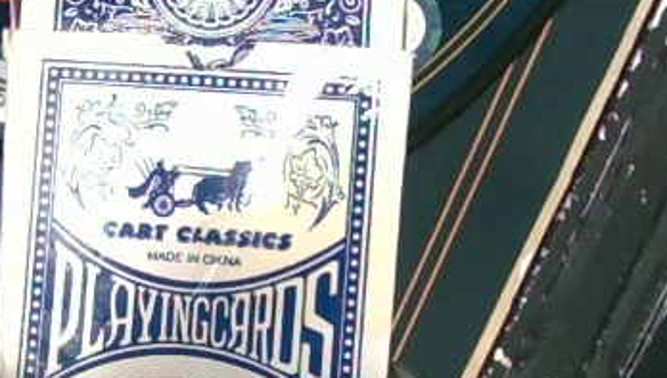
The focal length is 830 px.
which farther the spot at pixel (627, 361) or the spot at pixel (217, 125):
The spot at pixel (627, 361)
Euclidean distance the spot at pixel (110, 156) to the spot at pixel (79, 110):
9 millimetres
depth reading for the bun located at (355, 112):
No bun in this image
